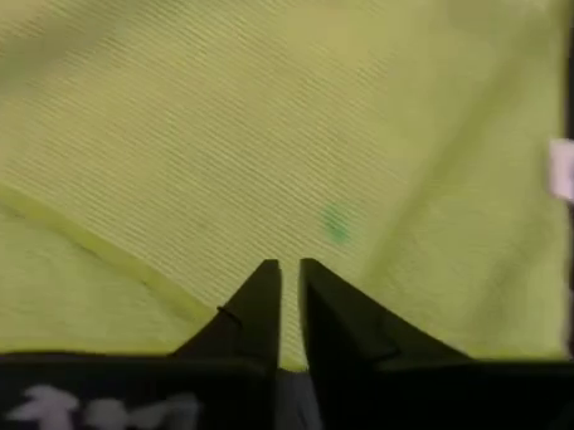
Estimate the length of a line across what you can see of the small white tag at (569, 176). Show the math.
Real size ≈ 2.3 cm
Endpoints: (569, 140), (569, 201)
Apparent size = 201 - 140 = 61 px
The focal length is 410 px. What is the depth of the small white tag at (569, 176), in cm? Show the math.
Distance from the camera = focal length × real size / apparent size = 410 × 2.3 / 61 = 15.5 cm
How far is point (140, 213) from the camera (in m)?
0.141
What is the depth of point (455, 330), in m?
0.145
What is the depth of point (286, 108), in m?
0.142
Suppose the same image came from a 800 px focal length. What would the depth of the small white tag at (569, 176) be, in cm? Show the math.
Distance from the camera = focal length × real size / apparent size = 800 × 2.3 / 61 = 30.2 cm
